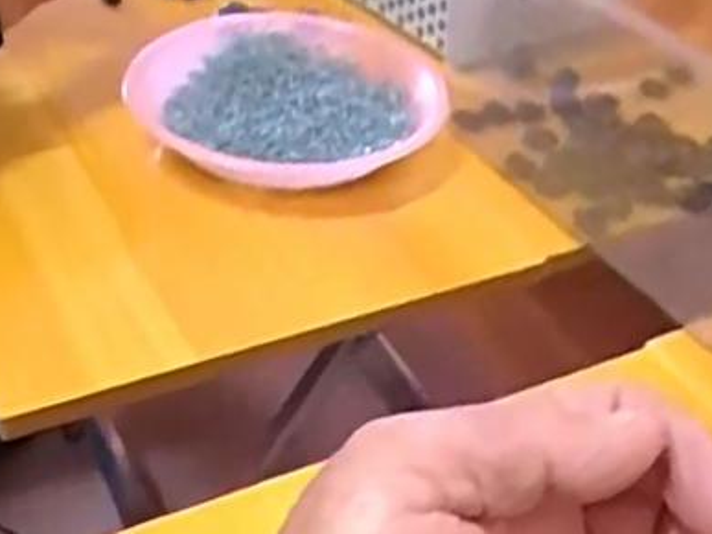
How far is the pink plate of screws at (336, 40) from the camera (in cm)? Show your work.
Endpoints: (120, 85), (447, 116)
Actual size ≈ 21.1 cm
Size in the image = √((447 - 120)² + (116 - 85)²) = 328 px
Focal length ≈ 1030 px
Distance from the camera = focal length × actual size / size in the image = 1030 × 21.1 / 328 = 66.3 cm
